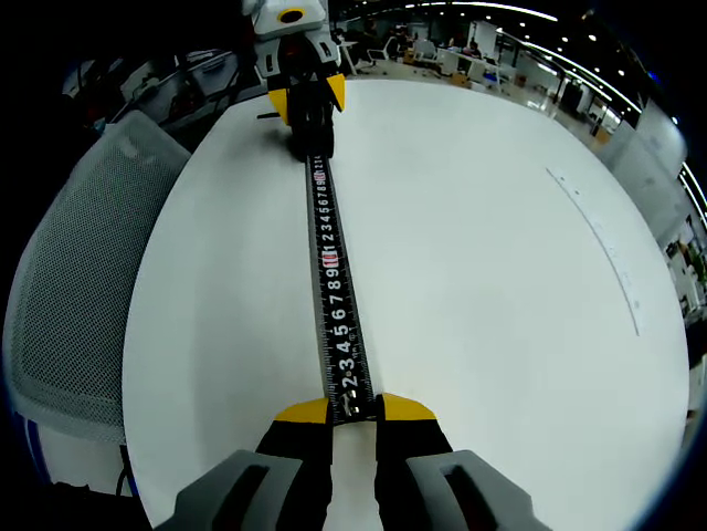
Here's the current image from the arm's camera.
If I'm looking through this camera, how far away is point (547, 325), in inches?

That's 5.6 in.

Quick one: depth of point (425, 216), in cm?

About 19.0 cm.

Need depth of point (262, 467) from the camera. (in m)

The camera is 0.048 m from point (262, 467).

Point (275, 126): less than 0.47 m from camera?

Yes

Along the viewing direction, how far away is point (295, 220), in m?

The camera is 0.187 m from point (295, 220).

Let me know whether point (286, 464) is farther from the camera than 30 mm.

Yes

